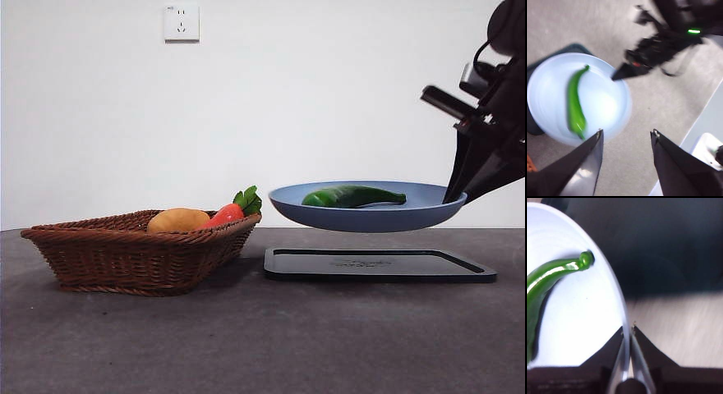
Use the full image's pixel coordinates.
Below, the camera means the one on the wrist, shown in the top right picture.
Prompt: How far back from the lens is the blue plate located at (548, 87)?
Response: 339 mm

Prompt: Say the depth of pixel (675, 50).
Response: 292 mm

Prompt: How far does the camera sit from pixel (643, 146)?
Response: 460 mm

Prompt: Q: distance between pixel (691, 31) and the blue plate located at (548, 87)?
Response: 257 mm

Prompt: what is distance between pixel (583, 188) and pixel (675, 50)
Response: 257 mm

